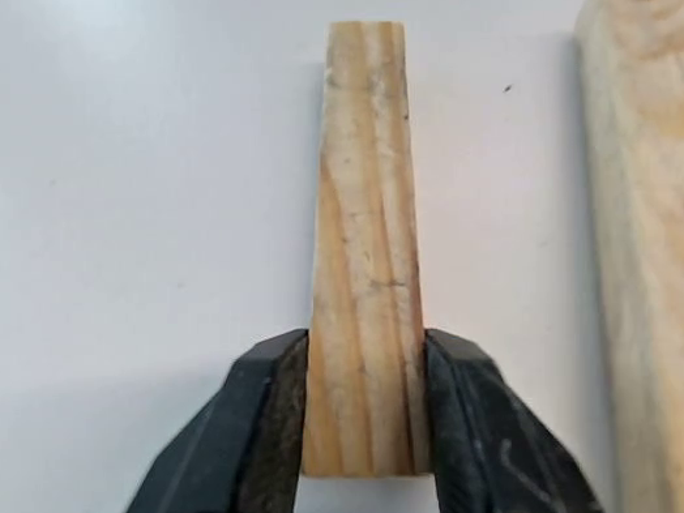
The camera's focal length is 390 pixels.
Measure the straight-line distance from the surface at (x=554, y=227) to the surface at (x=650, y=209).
~2.5cm
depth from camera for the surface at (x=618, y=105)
~11.8cm
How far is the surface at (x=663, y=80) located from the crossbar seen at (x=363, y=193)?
~9.7cm
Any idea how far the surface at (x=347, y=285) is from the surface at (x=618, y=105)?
~9.6cm
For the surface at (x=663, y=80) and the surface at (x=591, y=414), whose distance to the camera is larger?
the surface at (x=663, y=80)
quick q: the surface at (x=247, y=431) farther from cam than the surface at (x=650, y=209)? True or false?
false
